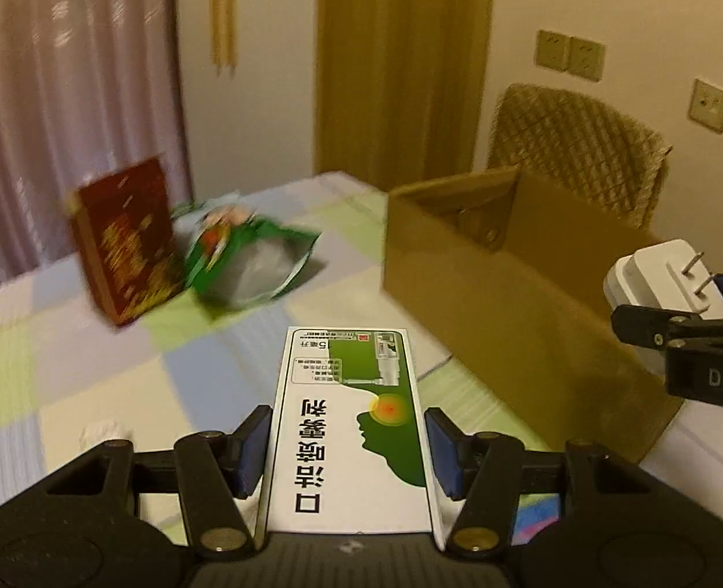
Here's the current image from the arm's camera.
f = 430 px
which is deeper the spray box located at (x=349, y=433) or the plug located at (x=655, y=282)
the plug
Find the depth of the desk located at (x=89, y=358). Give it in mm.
~369 mm
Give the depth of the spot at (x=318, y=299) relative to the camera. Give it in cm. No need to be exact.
~47 cm
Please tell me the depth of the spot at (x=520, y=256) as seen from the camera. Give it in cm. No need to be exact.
~54 cm
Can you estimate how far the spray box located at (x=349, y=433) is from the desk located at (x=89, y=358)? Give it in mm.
~369 mm
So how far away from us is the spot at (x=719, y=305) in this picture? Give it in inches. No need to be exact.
~6 in
